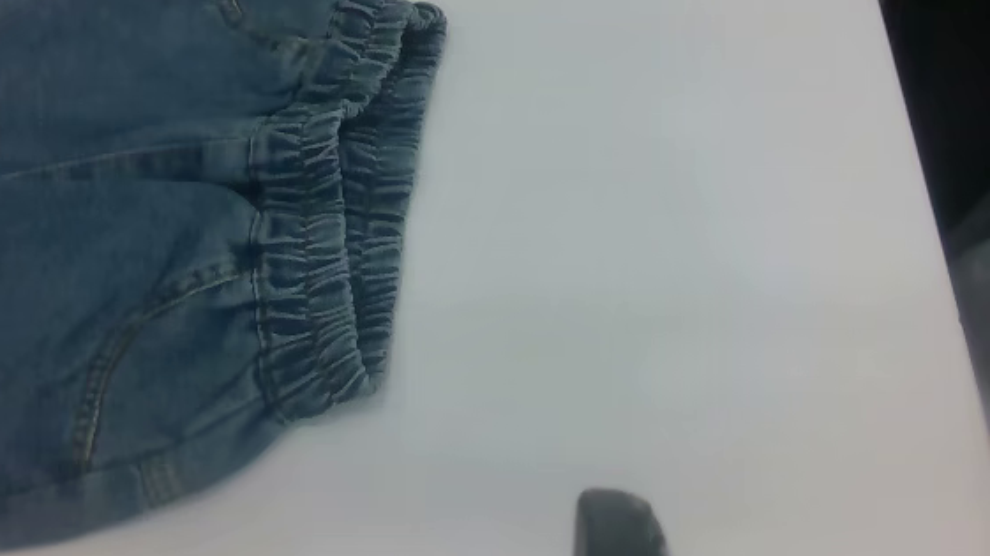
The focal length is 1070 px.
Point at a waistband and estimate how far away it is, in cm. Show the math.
Position in the image: (329, 223)
Edge pixels: (264, 194), (405, 219)
Span in the image = sqrt((405 - 264)^2 + (219 - 194)^2) = 143 px
Actual span ≈ 6.8 cm
Distance = focal length * actual span / span in the image = 1070 * 6.8 / 143 = 50.9 cm
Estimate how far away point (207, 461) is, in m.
0.447
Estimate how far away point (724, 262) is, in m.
0.491
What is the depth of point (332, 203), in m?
0.506
